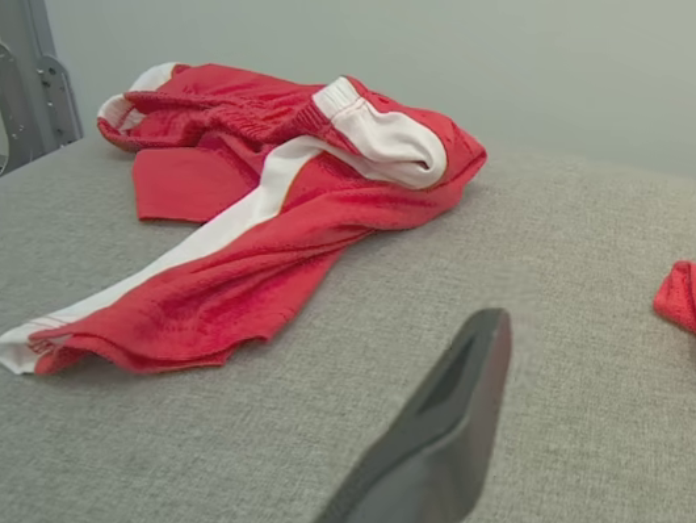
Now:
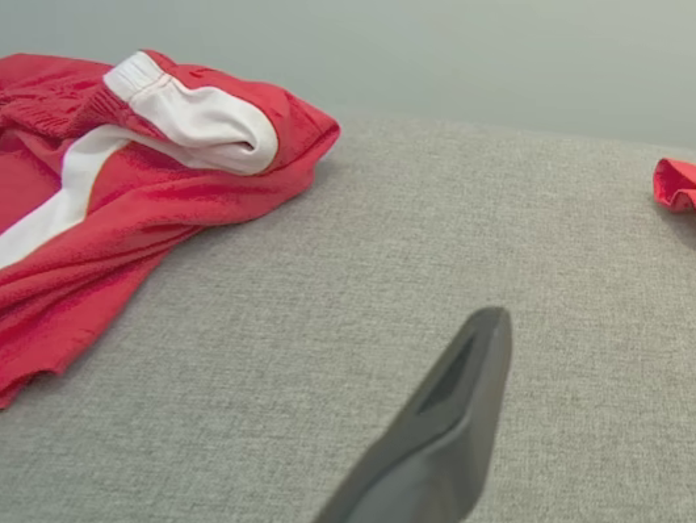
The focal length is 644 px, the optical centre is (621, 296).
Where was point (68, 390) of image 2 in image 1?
[273, 356]
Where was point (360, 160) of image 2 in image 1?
[497, 184]
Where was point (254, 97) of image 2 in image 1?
[430, 124]
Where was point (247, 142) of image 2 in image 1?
[424, 162]
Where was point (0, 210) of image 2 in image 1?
[205, 199]
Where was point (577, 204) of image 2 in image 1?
[687, 240]
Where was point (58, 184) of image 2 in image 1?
[256, 182]
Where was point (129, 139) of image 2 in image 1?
[322, 150]
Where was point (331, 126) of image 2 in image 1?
[481, 153]
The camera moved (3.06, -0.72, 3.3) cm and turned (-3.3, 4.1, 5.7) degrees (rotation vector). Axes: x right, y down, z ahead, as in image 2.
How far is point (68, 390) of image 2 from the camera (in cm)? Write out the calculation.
In image 1: (273, 356)
Lens distortion: too large to triangulate
Depth by eye ≈ 20.2 cm
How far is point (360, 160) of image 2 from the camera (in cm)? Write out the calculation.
In image 1: (497, 184)
Lens distortion: small
Without the rotation = (497, 184) rotated by (3.3, -4.1, -5.7) degrees = (434, 159)
Parallax in x = 434 − 360 = 74 px
Pixels from centre = 434 − 621 = -187 px
Depth = (focal length × move right − pixels from centre × move ahead) ÷ parallax = (644 × 3.06 − (-187) × 3.3) ÷ 74 = (1970.64 − (-617.1)) ÷ 74 = 2587.74 ÷ 74 = 35.0 cm
